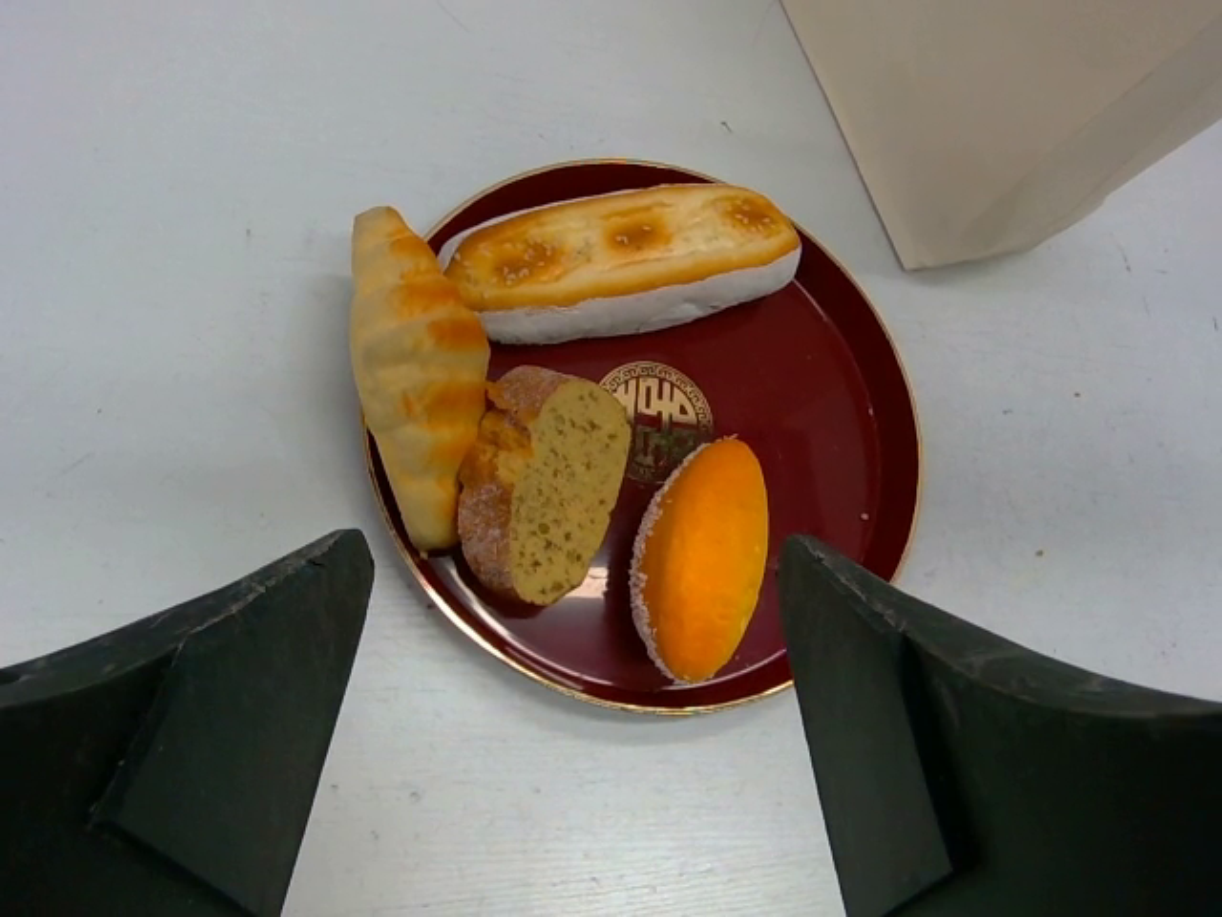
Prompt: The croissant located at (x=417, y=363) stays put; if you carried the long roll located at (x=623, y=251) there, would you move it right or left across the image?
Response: Left.

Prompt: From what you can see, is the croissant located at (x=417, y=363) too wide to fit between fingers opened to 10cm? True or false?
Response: False.

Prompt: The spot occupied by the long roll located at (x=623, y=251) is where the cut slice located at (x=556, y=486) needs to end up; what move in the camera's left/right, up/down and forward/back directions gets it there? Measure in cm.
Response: 3.2cm right, 11.9cm up, 4.0cm forward.

